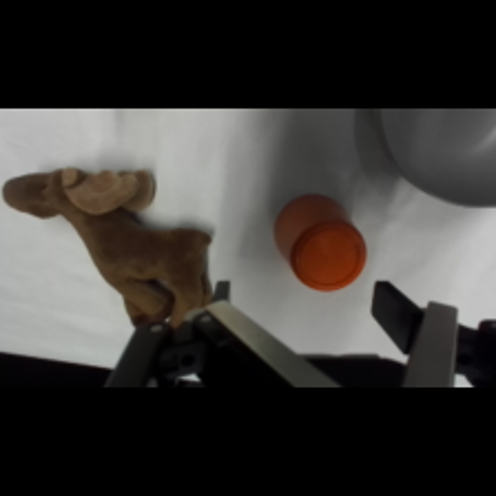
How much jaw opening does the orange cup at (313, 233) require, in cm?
Around 5.7cm across.
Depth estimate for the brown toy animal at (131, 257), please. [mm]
Somewhere near 243mm.
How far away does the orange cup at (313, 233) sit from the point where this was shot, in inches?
Approximately 8.1in.
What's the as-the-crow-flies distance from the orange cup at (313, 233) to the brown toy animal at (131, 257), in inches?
Estimated: 6.4in.
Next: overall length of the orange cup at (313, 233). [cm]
Roughly 8.9cm at its longest.
